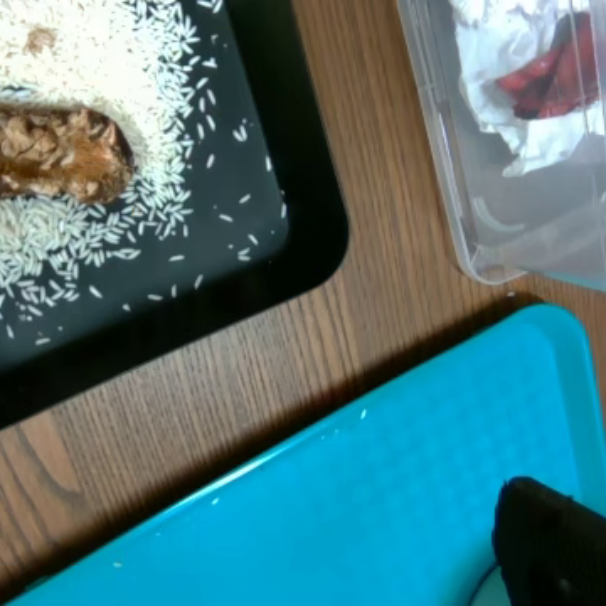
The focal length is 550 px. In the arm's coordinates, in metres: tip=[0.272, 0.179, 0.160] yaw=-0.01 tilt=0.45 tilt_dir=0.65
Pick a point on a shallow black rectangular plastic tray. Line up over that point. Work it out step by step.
Shallow black rectangular plastic tray: at (303, 221)
Spot straight below the gripper: (105, 314)
Offset right in the image ≈ 0.095 m
Offset up in the image ≈ 0.042 m
Image right, in the arm's axes = (cos(yaw), sin(yaw)) = (cos(-0.01), sin(-0.01)) = (1.000, -0.010)
Image up, in the arm's axes = (-sin(yaw), cos(yaw)) = (0.010, 1.000)
Move = offset right × image right + offset up × image up = 0.095 × (1.000, -0.010) + 0.042 × (0.010, 1.000) = (0.095, 0.041) m
Target = tip + move = (0.272, 0.179) + (0.095, 0.041) = (0.367, 0.220) m
Length of the move = √(0.095² + 0.041²) = 0.103 m
Lined up before moving (within 0.02 m)? 0.103 ≥ 0.02, so no
